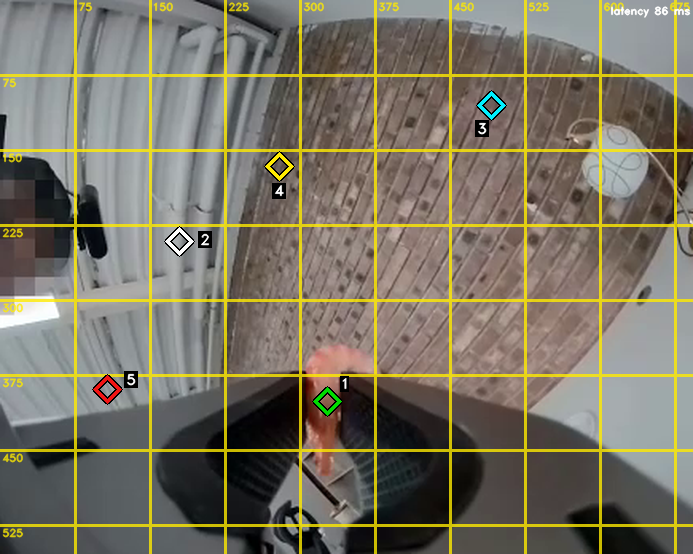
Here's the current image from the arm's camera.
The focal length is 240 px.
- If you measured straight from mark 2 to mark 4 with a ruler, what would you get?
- 77.4 centimeters
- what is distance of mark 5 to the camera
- 169.8 centimeters
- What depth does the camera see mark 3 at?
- 59.2 centimeters
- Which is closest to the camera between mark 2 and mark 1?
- mark 1
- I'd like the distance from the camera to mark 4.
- 121.5 centimeters
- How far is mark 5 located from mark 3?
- 356.2 centimeters
